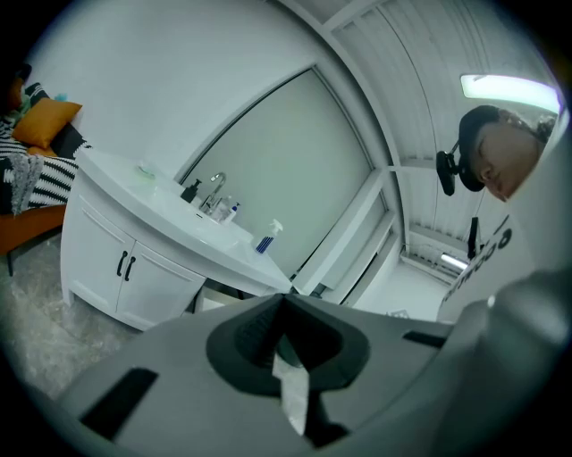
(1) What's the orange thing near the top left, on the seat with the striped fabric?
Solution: It's an orange cushion.
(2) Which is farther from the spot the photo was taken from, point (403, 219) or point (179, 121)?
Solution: Point (403, 219)
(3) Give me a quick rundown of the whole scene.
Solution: A fisheye view of a bright white room, with a white vanity and bottles along its top in front of a large framed panel. Striped fabric and a cushion are on the seat at the left, and a person in a dark cap is at the right under a ceiling light. The grey gripper fills the bottom of the frame.
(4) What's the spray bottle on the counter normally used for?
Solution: Spraying liquid, usually for cleaning
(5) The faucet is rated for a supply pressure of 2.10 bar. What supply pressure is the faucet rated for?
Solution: The faucet is rated for 2.10 bar.
